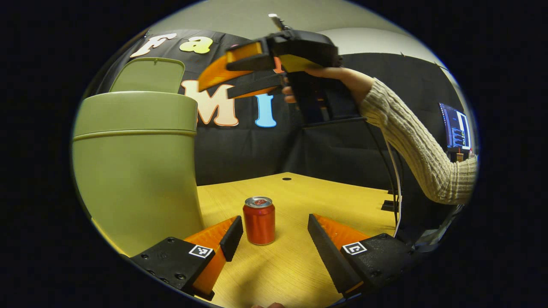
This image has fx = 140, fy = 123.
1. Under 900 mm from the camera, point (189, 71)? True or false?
True
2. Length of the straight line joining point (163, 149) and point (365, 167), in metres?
The estimated distance from point (365, 167) to point (163, 149) is 1.004 m.
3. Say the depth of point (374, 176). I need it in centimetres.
The camera is separated from point (374, 176) by 73.0 cm.
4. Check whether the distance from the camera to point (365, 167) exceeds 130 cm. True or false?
False
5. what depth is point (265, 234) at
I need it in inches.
The distance between the lens and point (265, 234) is 8.4 in.
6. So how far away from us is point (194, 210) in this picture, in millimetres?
From the viewpoint of this photo, point (194, 210) is 138 mm away.
